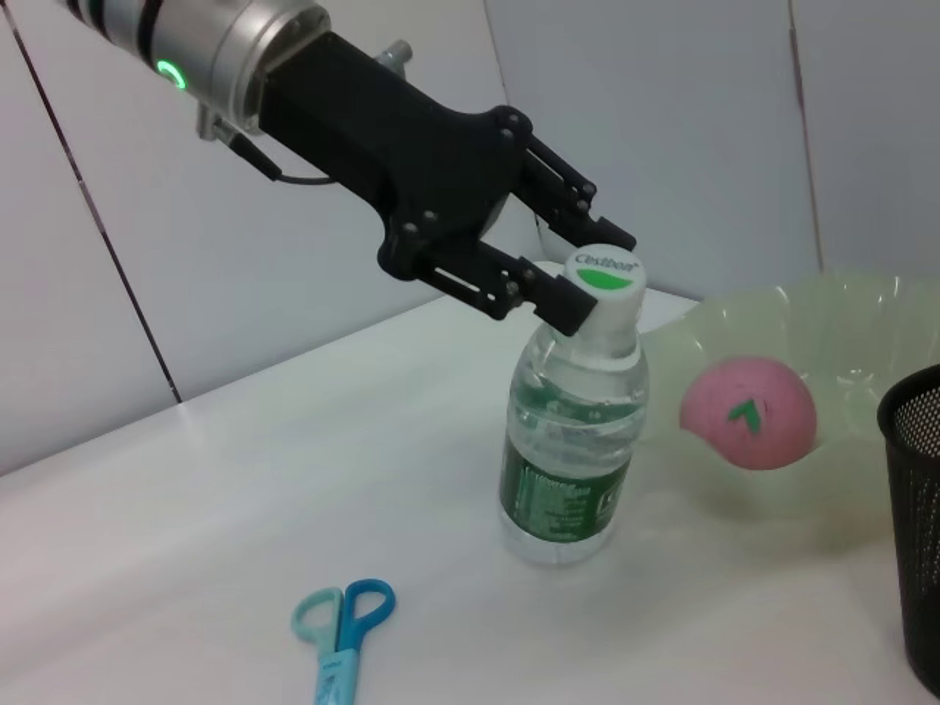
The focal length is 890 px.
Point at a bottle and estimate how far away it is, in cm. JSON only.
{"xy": [576, 417], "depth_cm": 37.6}
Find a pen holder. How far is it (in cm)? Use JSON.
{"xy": [908, 411], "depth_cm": 32.7}
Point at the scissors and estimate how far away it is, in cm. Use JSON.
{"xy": [338, 642], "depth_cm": 43.5}
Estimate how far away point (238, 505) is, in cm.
60.7
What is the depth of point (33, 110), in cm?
72.3
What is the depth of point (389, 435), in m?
0.649
